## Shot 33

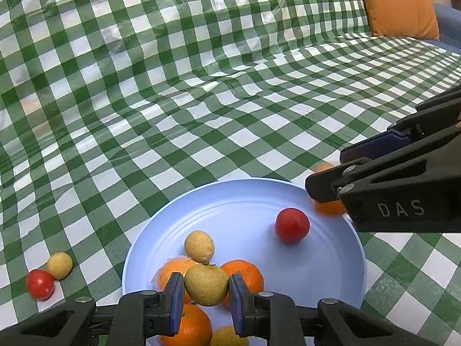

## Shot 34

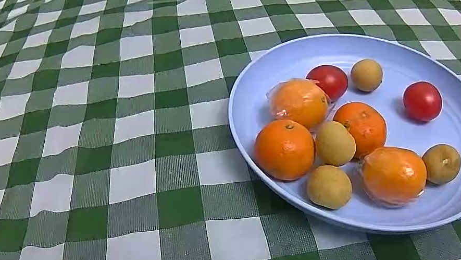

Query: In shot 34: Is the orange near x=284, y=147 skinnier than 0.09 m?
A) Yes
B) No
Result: A
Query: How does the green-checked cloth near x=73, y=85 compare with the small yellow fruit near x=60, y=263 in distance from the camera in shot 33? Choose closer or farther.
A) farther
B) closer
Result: A
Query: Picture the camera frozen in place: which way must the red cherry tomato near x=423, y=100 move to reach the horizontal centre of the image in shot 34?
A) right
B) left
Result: B
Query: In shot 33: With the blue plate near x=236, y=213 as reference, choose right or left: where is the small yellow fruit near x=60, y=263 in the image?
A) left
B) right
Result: A
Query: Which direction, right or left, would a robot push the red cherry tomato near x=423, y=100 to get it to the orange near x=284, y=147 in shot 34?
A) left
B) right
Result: A
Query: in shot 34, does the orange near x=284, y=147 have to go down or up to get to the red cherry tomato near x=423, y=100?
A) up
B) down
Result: A
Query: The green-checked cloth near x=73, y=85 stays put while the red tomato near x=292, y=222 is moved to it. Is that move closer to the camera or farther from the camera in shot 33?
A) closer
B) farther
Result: B
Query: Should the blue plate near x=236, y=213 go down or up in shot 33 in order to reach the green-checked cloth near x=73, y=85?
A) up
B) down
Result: A
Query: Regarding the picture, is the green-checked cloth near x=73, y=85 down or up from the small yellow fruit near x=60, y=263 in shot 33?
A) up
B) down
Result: A
